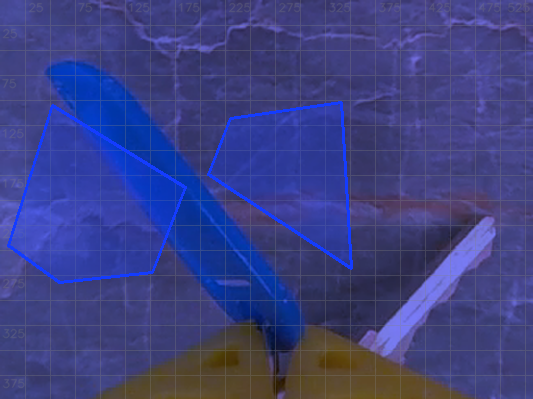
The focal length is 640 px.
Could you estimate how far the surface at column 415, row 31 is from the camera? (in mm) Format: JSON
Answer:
{"estimate_mm": 100}
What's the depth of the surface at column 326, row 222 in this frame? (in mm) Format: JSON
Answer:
{"estimate_mm": 111}
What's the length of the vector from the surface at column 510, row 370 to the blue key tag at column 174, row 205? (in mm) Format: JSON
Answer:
{"estimate_mm": 75}
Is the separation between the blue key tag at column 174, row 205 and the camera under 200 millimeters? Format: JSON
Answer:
{"estimate": true}
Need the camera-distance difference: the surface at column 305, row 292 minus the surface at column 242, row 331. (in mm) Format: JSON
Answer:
{"estimate_mm": 26}
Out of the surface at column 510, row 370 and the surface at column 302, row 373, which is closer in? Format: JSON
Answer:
{"estimate": "surface at column 302, row 373"}
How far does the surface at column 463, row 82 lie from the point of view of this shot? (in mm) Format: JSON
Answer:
{"estimate_mm": 103}
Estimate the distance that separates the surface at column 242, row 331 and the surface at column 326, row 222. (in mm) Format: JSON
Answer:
{"estimate_mm": 29}
